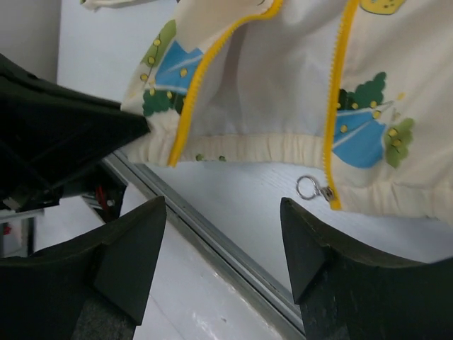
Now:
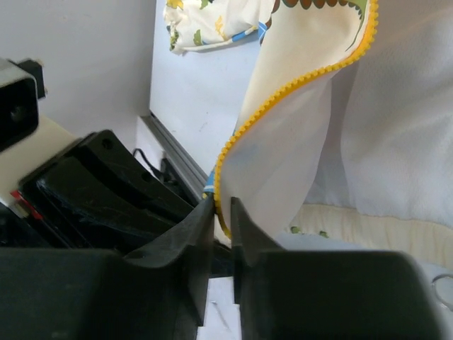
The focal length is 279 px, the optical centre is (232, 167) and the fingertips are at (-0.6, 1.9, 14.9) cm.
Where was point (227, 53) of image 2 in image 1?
[143, 8]
